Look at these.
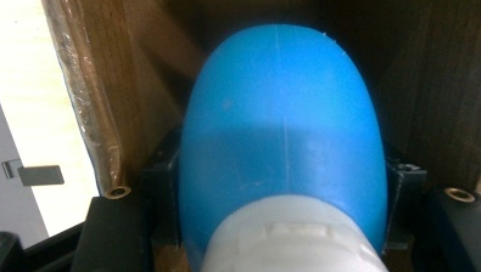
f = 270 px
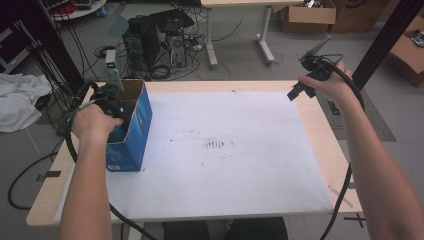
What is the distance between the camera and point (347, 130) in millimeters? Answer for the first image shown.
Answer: 73
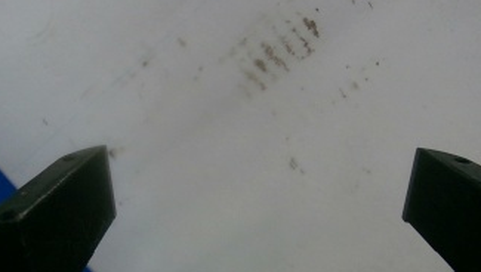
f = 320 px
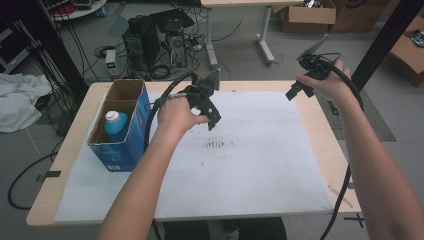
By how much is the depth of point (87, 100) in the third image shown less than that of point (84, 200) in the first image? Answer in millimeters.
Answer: 42
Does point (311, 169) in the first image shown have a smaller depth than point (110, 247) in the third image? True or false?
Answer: True
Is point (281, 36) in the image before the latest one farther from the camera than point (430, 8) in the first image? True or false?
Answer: True
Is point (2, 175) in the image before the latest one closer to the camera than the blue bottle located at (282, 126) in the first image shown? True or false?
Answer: False
